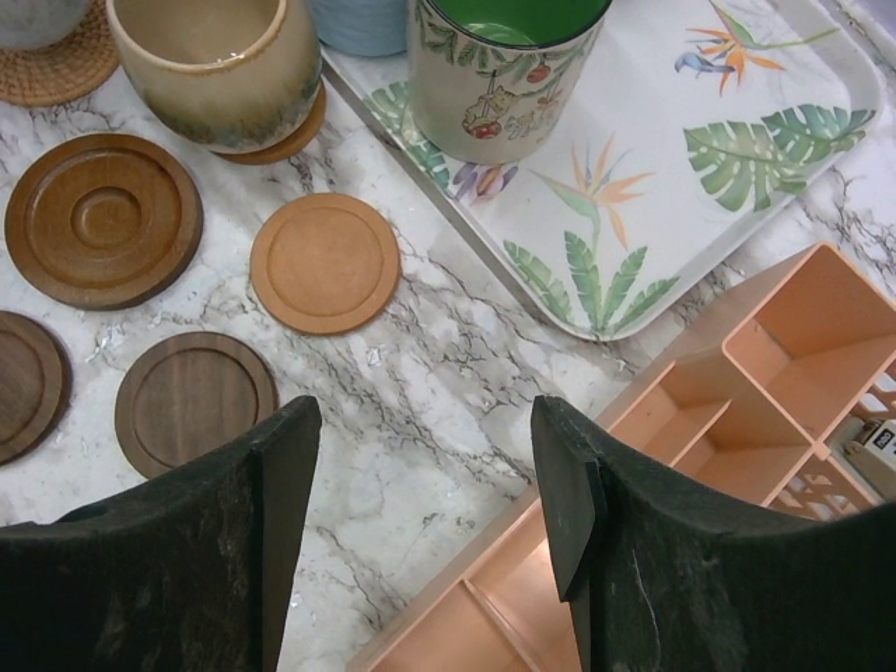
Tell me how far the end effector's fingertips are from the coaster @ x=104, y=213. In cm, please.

Roughly 28.6cm.

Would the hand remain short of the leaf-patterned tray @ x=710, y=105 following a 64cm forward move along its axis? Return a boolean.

False

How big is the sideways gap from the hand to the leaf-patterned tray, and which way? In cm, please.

19.1cm to the right.

